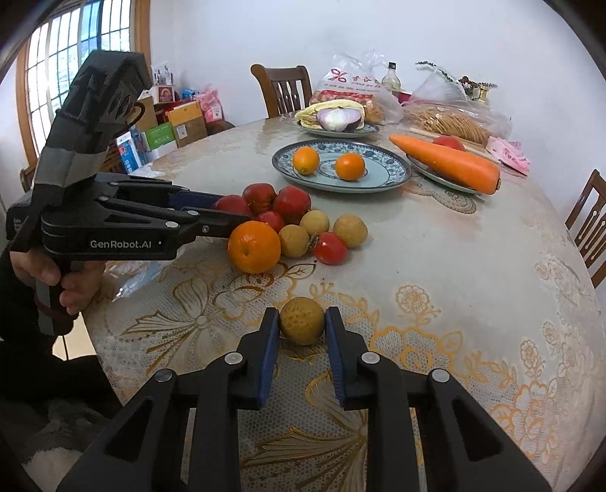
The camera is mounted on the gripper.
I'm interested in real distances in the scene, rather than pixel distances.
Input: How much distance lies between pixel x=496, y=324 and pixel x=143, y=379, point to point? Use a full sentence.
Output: Between pixel x=496, y=324 and pixel x=143, y=379, the distance is 0.240 m.
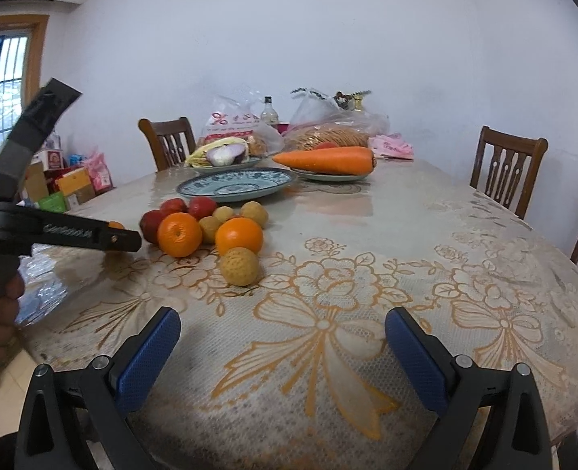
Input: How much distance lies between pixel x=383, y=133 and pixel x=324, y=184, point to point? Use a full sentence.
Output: Between pixel x=383, y=133 and pixel x=324, y=184, the distance is 0.538 m.
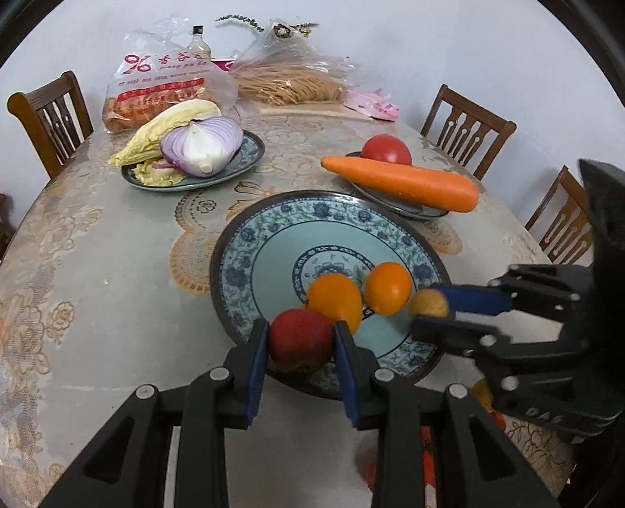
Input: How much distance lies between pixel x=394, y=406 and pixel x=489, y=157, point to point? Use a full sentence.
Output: Between pixel x=394, y=406 and pixel x=489, y=157, the distance is 1.088 m.
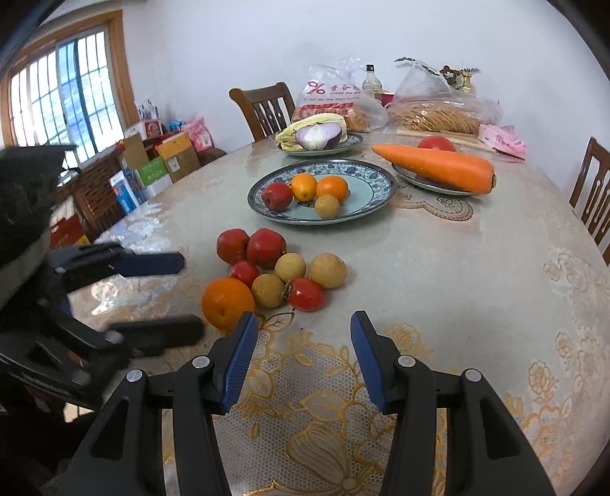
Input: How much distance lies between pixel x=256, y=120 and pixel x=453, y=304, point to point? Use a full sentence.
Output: Between pixel x=256, y=120 and pixel x=453, y=304, the distance is 0.892 m.
